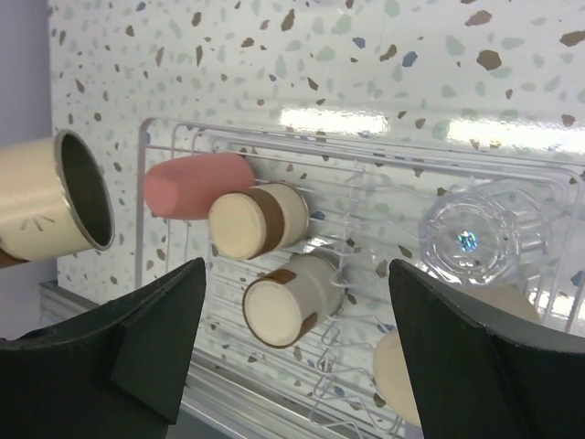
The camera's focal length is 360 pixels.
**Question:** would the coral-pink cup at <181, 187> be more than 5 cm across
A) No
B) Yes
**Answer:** B

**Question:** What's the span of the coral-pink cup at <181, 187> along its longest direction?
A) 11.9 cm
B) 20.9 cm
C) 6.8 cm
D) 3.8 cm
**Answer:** A

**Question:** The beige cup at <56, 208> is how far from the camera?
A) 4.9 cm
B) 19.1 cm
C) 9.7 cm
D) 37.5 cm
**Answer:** B

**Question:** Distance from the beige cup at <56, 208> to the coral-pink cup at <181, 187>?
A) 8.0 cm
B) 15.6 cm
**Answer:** B

